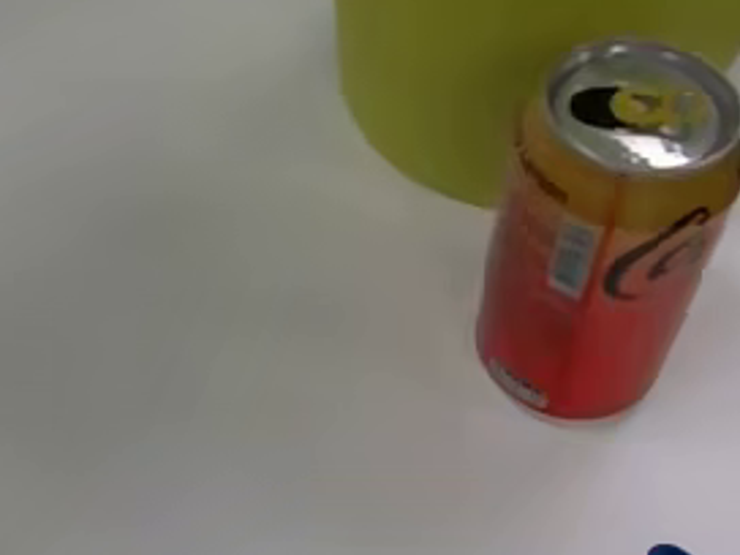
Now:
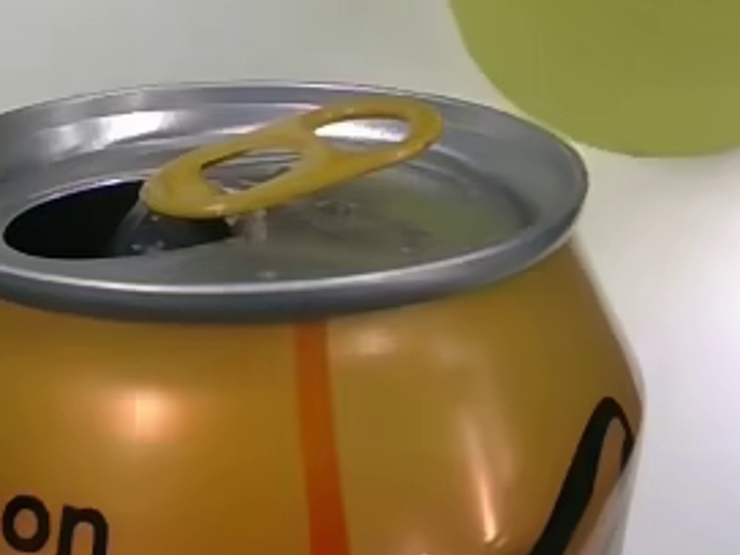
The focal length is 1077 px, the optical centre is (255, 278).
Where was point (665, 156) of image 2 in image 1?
hidden
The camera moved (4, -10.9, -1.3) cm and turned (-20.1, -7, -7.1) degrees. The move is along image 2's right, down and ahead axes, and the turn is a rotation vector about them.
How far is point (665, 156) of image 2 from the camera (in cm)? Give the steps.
Same point in image 1: hidden, so can't triangulate
Depth ≈ 39.5 cm
